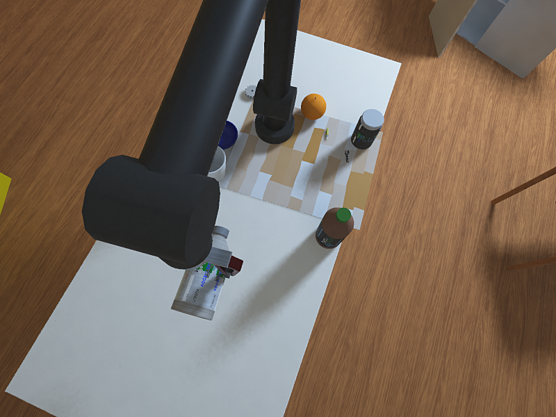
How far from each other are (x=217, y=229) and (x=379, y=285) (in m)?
1.289

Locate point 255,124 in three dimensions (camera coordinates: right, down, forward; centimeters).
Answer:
(-6.4, -23.8, 88.4)

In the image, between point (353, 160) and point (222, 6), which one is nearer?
point (222, 6)

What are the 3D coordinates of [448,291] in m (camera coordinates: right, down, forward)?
(0.888, 0.432, 1.618)

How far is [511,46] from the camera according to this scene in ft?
6.591

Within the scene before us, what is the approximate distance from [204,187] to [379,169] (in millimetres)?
1715

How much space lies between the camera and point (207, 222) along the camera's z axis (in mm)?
313

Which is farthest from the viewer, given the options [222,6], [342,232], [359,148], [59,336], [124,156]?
[359,148]

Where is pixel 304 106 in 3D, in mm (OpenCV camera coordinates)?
(76, -289, 883)

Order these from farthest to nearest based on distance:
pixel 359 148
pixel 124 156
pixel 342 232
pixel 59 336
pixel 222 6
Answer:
pixel 359 148 → pixel 59 336 → pixel 342 232 → pixel 222 6 → pixel 124 156

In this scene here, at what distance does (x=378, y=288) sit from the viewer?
1.615 metres

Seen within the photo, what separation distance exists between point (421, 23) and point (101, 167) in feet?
8.657

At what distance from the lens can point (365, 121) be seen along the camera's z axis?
80.0 centimetres

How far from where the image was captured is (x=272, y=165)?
0.878 metres

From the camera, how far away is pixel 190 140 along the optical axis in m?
0.293

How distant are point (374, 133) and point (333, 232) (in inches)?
12.42

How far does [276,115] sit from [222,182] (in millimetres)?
232

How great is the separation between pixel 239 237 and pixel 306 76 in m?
0.560

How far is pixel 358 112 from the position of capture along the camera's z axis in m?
0.946

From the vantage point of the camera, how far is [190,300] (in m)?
0.489

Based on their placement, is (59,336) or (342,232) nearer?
(342,232)

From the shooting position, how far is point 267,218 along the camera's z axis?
827mm
